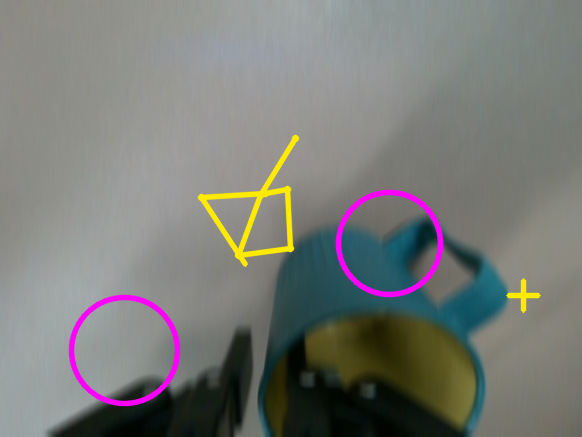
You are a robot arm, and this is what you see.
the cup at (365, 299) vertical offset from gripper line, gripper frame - 4 cm up
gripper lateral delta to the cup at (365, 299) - 4 cm to the right
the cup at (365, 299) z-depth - 12 cm
